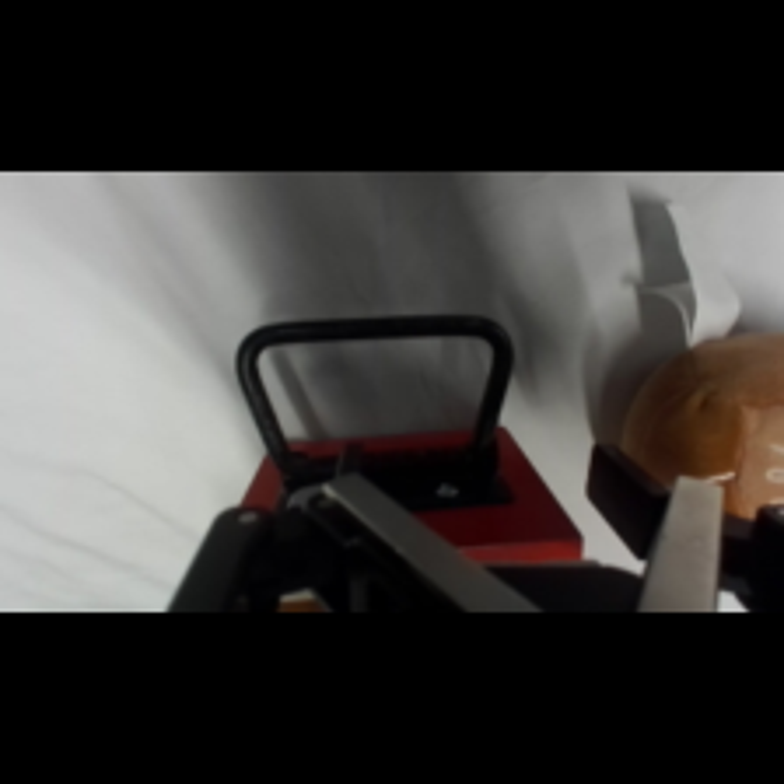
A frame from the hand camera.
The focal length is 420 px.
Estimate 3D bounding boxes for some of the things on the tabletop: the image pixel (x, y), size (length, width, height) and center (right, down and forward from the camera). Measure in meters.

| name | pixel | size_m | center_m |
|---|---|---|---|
| white paper piece | [705, 302] | [0.053, 0.032, 0.028] | [0.130, -0.049, 0.179] |

